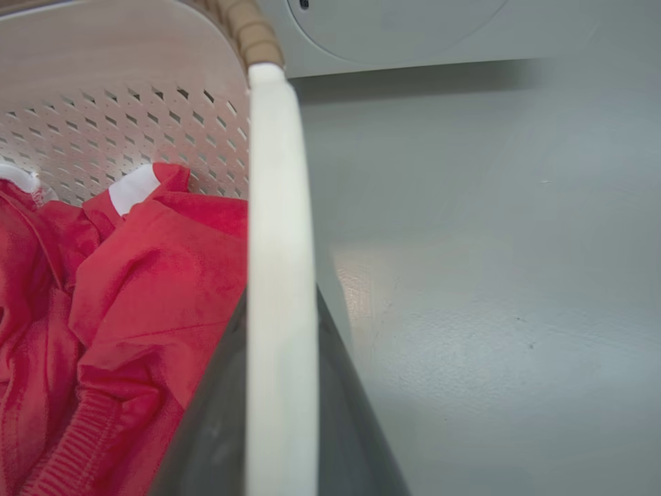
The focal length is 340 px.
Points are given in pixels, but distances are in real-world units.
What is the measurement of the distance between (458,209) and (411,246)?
37mm

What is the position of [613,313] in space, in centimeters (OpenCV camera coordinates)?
(15.1, 3.5, 19.3)

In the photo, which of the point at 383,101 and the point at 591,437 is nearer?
the point at 591,437

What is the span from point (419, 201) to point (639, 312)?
130mm

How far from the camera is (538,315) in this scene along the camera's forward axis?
0.198 metres

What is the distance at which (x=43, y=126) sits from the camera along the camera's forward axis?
17.8 centimetres

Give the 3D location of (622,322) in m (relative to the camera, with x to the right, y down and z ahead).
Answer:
(0.155, 0.040, 0.192)

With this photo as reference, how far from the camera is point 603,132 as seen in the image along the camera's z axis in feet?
0.737

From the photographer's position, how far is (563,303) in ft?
0.649

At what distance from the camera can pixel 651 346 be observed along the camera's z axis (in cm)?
18.6

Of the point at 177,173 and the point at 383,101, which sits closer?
the point at 177,173

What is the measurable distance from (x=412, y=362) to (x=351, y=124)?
0.532ft

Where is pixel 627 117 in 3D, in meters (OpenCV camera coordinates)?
(0.179, -0.078, 0.226)

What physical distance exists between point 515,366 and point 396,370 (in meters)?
0.062

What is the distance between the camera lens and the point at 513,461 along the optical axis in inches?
6.88

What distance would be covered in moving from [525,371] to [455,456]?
0.193ft

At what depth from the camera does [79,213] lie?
0.208m

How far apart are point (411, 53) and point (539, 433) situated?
0.809 ft

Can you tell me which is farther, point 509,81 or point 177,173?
point 509,81

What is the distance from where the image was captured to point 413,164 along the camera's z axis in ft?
0.768

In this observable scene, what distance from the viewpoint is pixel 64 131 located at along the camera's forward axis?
0.596 ft
